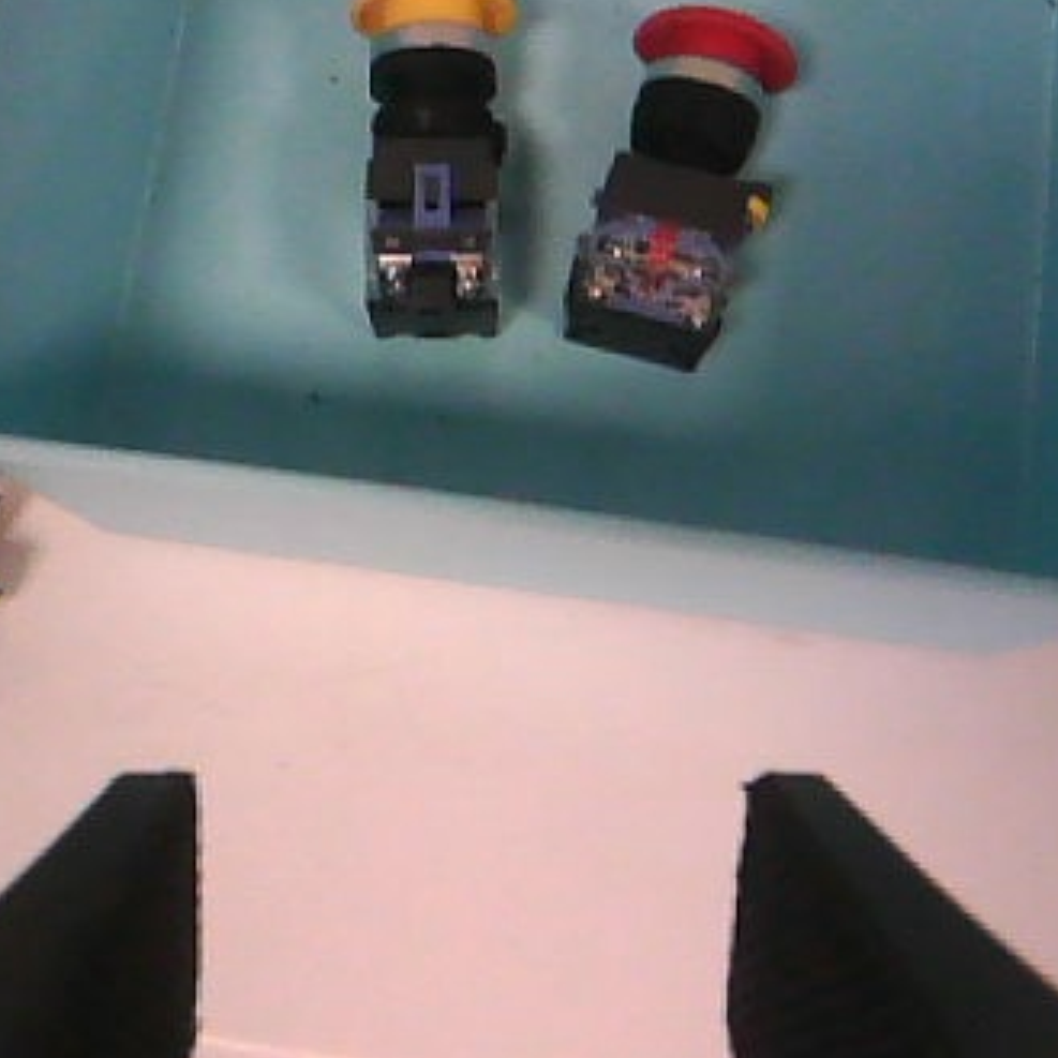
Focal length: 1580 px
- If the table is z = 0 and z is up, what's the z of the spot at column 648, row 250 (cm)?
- 3.2 cm
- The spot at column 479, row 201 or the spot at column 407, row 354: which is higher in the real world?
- the spot at column 479, row 201
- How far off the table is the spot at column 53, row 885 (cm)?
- 27.1 cm
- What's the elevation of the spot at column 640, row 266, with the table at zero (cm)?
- 3.1 cm
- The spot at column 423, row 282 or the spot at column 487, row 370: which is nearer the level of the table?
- the spot at column 487, row 370
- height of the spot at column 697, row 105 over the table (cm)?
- 3.2 cm
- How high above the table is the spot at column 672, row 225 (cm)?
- 3.2 cm
